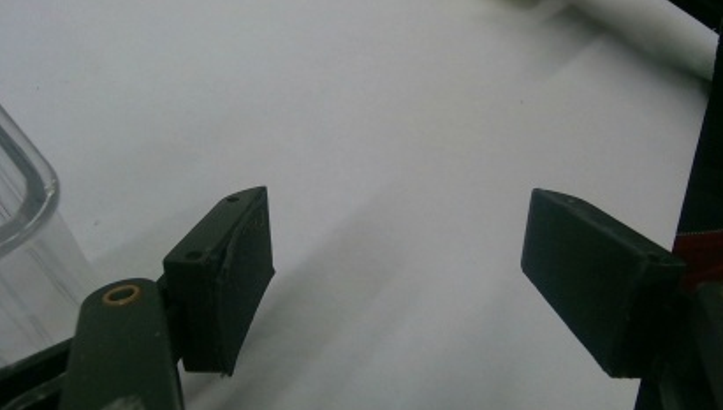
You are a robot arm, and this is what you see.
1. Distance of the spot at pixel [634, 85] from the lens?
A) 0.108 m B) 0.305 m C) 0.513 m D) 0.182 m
B
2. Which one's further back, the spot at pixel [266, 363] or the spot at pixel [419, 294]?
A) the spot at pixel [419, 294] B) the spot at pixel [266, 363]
A
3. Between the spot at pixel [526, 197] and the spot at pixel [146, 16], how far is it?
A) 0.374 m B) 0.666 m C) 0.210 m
C
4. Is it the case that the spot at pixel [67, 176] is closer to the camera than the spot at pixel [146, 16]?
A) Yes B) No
A
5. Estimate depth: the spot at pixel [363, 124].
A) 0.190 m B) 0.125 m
A
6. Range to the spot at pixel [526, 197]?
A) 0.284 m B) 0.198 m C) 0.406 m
B
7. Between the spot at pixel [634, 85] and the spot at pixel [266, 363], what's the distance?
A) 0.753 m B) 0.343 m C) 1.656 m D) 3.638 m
B
